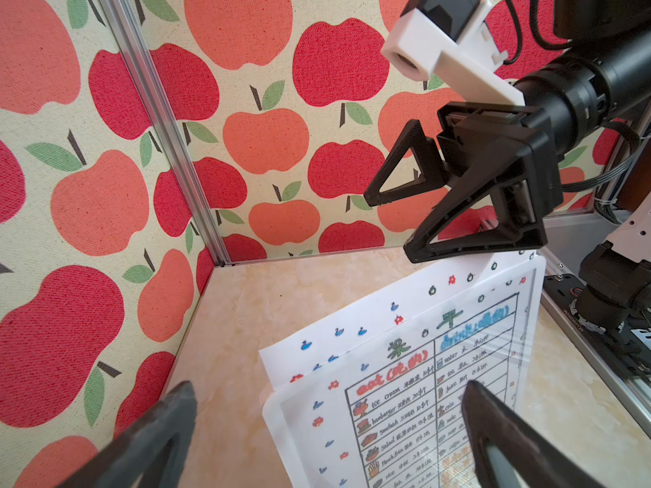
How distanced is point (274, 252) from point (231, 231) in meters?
0.125

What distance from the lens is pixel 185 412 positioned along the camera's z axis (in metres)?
0.090

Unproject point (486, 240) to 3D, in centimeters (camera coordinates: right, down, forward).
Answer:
(10.0, -0.2, 16.7)

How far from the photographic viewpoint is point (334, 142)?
0.602m

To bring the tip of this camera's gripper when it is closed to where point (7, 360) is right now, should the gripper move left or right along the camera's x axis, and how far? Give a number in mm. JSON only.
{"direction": "left", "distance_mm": 326}

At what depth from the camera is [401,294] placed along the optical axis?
177 millimetres

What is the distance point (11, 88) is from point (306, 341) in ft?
1.478

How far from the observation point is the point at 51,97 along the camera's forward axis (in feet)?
1.195

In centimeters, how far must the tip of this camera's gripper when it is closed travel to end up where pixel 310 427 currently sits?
10.5

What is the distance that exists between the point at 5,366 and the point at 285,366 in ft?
1.083

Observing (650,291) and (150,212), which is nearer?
(650,291)

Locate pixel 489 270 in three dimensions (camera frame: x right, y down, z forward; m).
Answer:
(0.120, 0.018, 0.198)

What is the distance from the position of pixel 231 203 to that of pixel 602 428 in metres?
0.762

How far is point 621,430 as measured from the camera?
1.200ft

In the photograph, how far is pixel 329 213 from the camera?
0.704m

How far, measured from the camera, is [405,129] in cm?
23.7

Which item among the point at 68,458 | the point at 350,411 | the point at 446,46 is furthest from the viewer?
the point at 68,458

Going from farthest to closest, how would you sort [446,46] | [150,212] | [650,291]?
[150,212]
[650,291]
[446,46]

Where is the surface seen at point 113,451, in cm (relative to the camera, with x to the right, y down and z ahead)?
(-5.0, 4.6, 6.7)

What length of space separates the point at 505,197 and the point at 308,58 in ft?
1.602

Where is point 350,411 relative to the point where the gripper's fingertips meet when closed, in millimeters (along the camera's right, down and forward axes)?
(15, 60, 94)

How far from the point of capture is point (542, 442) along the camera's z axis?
6.6 cm

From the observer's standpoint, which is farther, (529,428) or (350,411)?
(350,411)

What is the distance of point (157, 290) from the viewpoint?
20.19 inches

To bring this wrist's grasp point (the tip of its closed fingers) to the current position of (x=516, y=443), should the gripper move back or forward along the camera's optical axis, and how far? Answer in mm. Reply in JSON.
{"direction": "back", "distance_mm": 27}

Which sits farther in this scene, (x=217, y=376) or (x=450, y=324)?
(x=217, y=376)

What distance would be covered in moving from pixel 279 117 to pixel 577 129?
51.1cm
